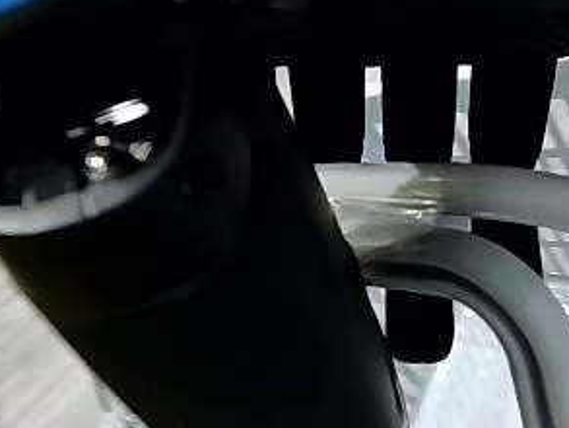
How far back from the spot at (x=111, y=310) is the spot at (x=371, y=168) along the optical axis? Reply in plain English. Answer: From the camera, the spot at (x=371, y=168) is more distant than the spot at (x=111, y=310) by 0.043 m.
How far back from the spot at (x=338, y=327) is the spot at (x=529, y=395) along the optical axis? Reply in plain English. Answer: From the camera, the spot at (x=529, y=395) is more distant than the spot at (x=338, y=327) by 0.024 m.
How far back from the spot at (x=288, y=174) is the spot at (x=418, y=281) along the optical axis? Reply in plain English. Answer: From the camera, the spot at (x=418, y=281) is more distant than the spot at (x=288, y=174) by 0.028 m.
